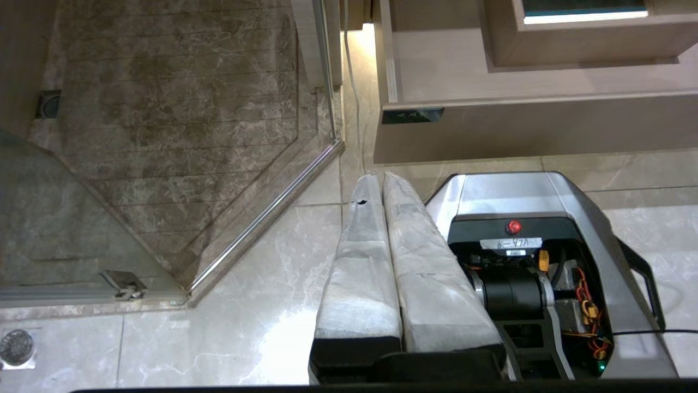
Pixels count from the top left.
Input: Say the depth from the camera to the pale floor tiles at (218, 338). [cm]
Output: ~84.6 cm
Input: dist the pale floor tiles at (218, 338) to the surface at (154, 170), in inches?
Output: ~18.4 in
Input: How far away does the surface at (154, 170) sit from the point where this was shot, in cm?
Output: ~94.7 cm
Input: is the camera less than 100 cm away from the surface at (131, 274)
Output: Yep
